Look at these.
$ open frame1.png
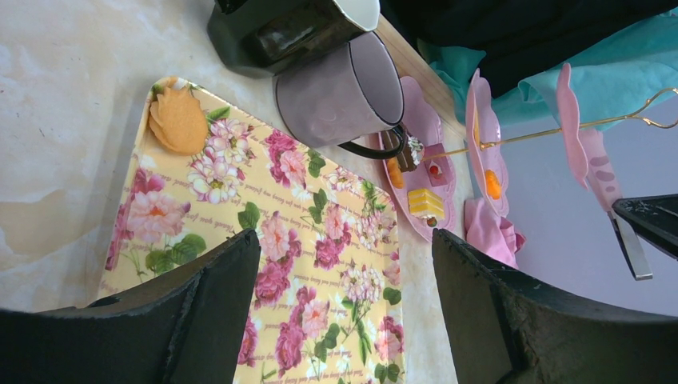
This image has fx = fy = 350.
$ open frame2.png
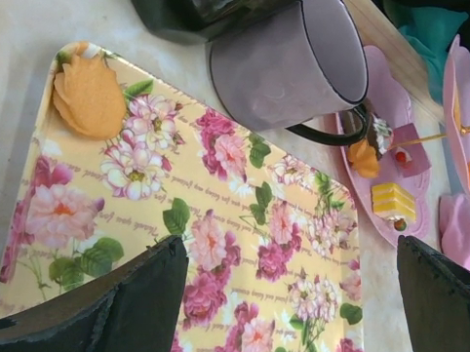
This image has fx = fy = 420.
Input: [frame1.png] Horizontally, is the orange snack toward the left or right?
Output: right
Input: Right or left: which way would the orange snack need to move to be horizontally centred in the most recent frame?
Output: right
